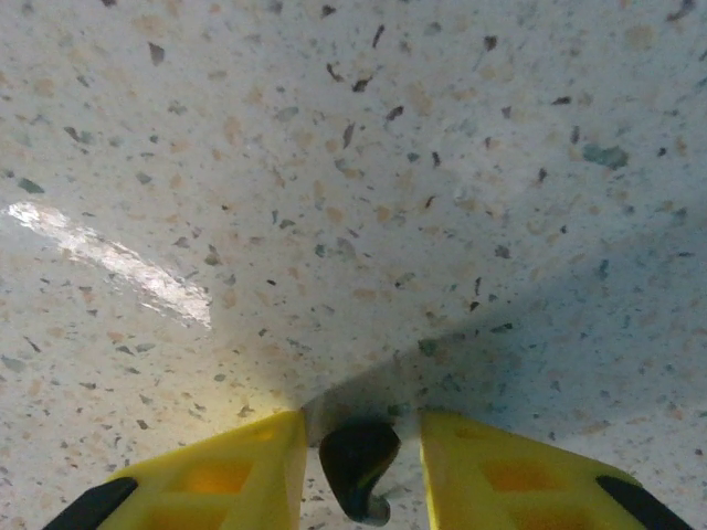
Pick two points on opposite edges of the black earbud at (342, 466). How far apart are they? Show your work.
Physical span ≈ 1.3 cm
Endpoints: (320, 463), (384, 473)
Span in pixels = √((384 - 320)² + (473 - 463)²) = 65 px
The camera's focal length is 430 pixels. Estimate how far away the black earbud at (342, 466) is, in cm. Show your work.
Depth = focal length × physical span / span in pixels = 430 × 1.3 / 65 = 8.6 cm
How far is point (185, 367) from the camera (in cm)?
8.6
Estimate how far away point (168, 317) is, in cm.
8.1
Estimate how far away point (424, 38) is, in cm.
6.0
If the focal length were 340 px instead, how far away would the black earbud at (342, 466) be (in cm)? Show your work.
Depth = focal length × physical span / span in pixels = 340 × 1.3 / 65 = 6.8 cm
